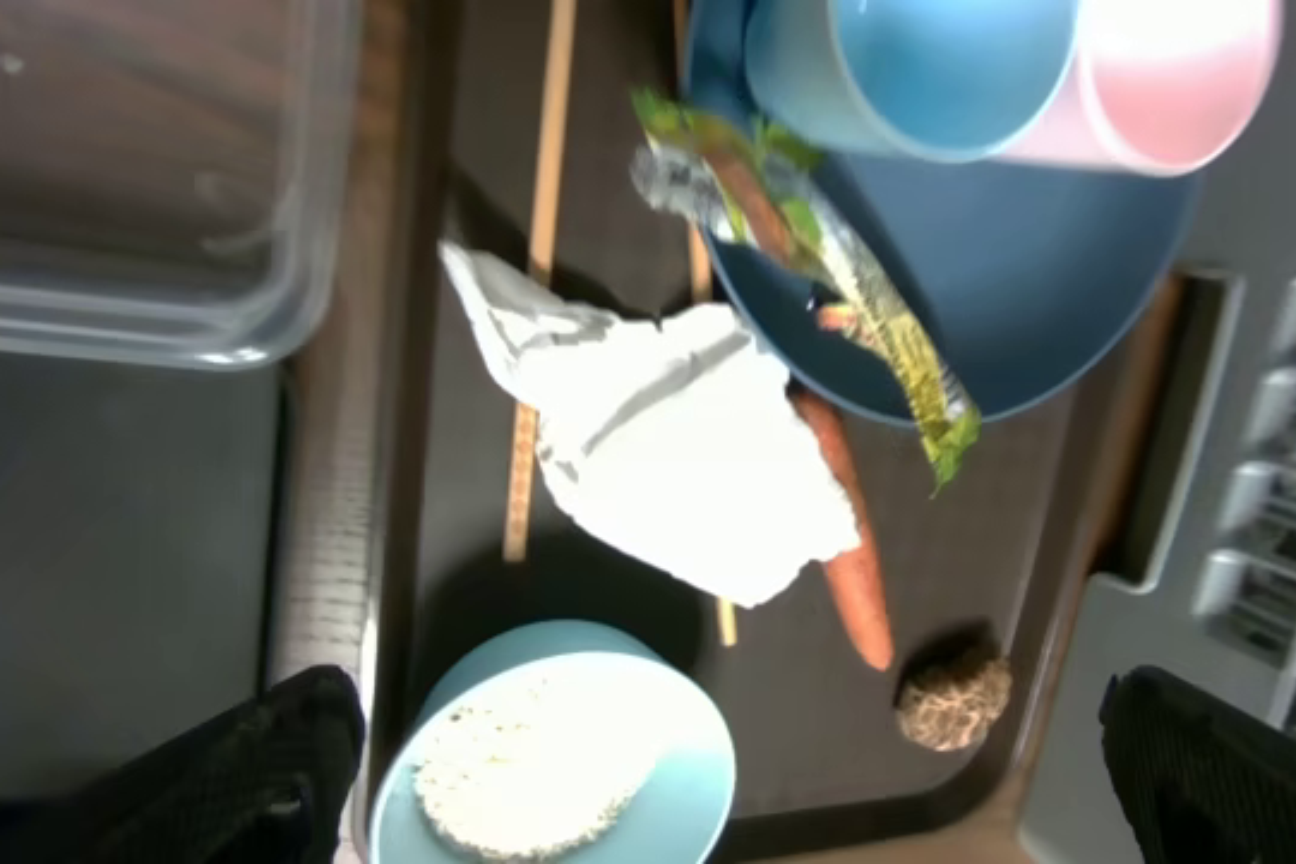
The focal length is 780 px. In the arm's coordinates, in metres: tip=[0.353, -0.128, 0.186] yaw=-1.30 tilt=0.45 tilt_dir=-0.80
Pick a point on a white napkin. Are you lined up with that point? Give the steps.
White napkin: pixel (687, 471)
Spot straight below the gripper: (517, 405)
Gap right in the picture ~ 0.054 m
Gap up in the picture ~ -0.024 m
Picture right, in the arm's axes = (cos(yaw), sin(yaw)) = (cos(-1.30), sin(-1.30)) = (0.267, -0.964)
Picture up, in the arm's axes = (-sin(yaw), cos(yaw)) = (0.964, 0.267)
Move = gap right * picture right + gap up * picture up = 0.054 * (0.267, -0.964) + (-0.024) * (0.964, 0.267) = (-0.009, -0.058) m
New position = tip + move = (0.353, -0.128) + (-0.009, -0.058) = (0.344, -0.186) m
Length of the move = sqrt((-0.009)**2 + (-0.058)**2) = 0.059 m
Lined up (within 0.02 m)? 0.059 >= 0.02, so no
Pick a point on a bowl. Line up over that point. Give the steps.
Bowl: pixel (697, 740)
Spot straight below the gripper: (517, 405)
Gap right in the picture ~ 0.054 m
Gap up in the picture ~ -0.126 m
Picture right, in the arm's axes = (cos(yaw), sin(yaw)) = (cos(-1.30), sin(-1.30)) = (0.267, -0.964)
Picture up, in the arm's axes = (-sin(yaw), cos(yaw)) = (0.964, 0.267)
Move = gap right * picture right + gap up * picture up = 0.054 * (0.267, -0.964) + (-0.126) * (0.964, 0.267) = (-0.107, -0.086) m
New position = tip + move = (0.353, -0.128) + (-0.107, -0.086) = (0.246, -0.214) m
Length of the move = sqrt((-0.107)**2 + (-0.086)**2) = 0.137 m
Lined up already (within 0.02 m)? 0.137 >= 0.02, so no
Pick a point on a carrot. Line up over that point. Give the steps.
Carrot: pixel (853, 572)
Spot straight below the gripper: (517, 405)
Gap right in the picture ~ 0.122 m
Gap up in the picture ~ -0.072 m
Picture right, in the arm's axes = (cos(yaw), sin(yaw)) = (cos(-1.30), sin(-1.30)) = (0.267, -0.964)
Picture up, in the arm's axes = (-sin(yaw), cos(yaw)) = (0.964, 0.267)
Move = gap right * picture right + gap up * picture up = 0.122 * (0.267, -0.964) + (-0.072) * (0.964, 0.267) = (-0.037, -0.137) m
New position = tip + move = (0.353, -0.128) + (-0.037, -0.137) = (0.316, -0.265) m
Length of the move = sqrt((-0.037)**2 + (-0.137)**2) = 0.142 m
Lined up already (within 0.02 m)? 0.142 >= 0.02, so no
